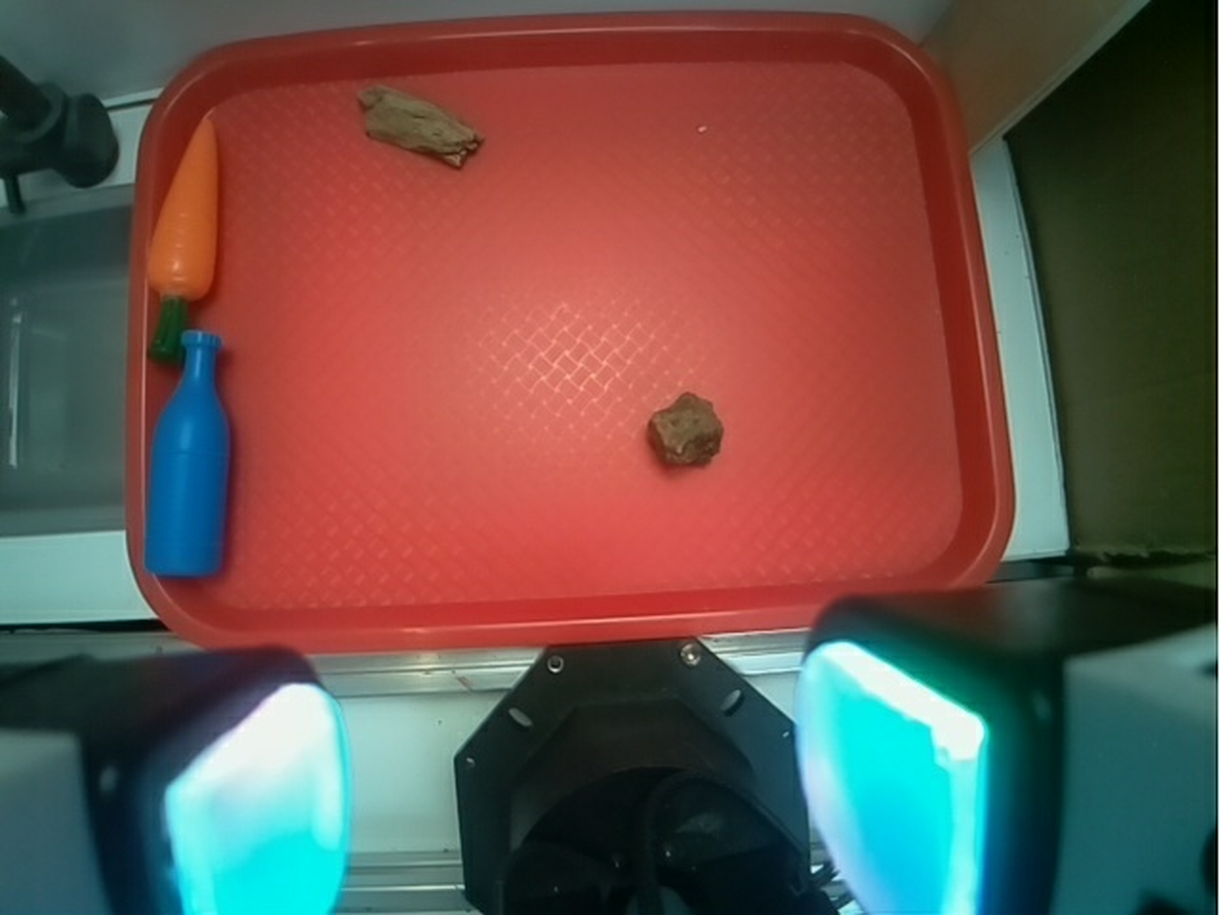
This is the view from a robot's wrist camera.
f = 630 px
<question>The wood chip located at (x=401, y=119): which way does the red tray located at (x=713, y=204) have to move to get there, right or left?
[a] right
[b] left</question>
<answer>b</answer>
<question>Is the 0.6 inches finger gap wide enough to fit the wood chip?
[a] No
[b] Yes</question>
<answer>a</answer>
